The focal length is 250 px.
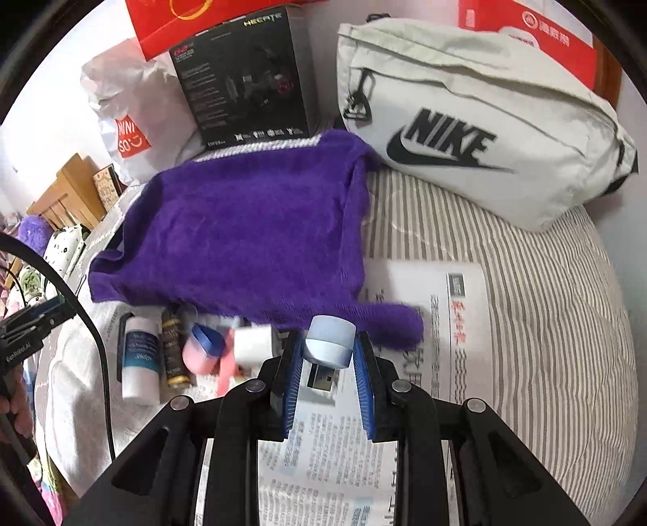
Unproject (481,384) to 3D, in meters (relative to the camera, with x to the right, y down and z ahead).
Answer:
(0.110, 0.079, 0.142)

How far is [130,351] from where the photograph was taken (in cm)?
15.3

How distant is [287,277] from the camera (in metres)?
0.211

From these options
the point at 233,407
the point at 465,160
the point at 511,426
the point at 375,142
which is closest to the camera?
the point at 233,407

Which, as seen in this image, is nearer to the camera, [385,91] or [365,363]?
[365,363]

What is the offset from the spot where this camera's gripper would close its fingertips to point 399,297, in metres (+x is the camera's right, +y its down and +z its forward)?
(0.054, -0.019, 0.060)

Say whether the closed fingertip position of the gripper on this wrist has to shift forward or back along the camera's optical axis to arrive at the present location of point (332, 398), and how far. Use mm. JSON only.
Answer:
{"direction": "forward", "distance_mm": 27}

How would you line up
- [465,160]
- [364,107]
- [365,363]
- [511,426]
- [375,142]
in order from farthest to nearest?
[375,142] > [364,107] > [465,160] > [511,426] > [365,363]

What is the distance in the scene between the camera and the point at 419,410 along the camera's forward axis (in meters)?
0.062

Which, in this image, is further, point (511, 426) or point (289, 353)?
point (511, 426)

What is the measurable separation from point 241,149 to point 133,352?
14.34 inches

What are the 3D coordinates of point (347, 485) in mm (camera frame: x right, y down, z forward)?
(12, 134, 117)

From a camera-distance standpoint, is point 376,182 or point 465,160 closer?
point 465,160

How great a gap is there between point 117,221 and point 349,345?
48.9 cm

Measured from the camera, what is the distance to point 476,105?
0.538ft

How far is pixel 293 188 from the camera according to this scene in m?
0.278

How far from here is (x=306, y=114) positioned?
32.9 centimetres

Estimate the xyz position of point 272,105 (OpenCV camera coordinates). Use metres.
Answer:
(-0.088, -0.265, 0.316)

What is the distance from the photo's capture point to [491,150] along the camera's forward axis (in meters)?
0.178

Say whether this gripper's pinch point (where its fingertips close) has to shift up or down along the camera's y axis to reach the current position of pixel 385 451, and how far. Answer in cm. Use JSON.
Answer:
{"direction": "down", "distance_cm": 7.8}

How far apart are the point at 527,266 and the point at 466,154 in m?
0.127

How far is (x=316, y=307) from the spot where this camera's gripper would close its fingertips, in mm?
34

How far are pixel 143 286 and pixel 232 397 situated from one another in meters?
0.191

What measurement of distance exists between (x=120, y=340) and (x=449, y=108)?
0.406m

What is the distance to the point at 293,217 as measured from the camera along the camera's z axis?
0.252 m

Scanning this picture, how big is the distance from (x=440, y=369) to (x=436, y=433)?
11.7cm

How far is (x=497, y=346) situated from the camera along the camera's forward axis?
15.6 cm
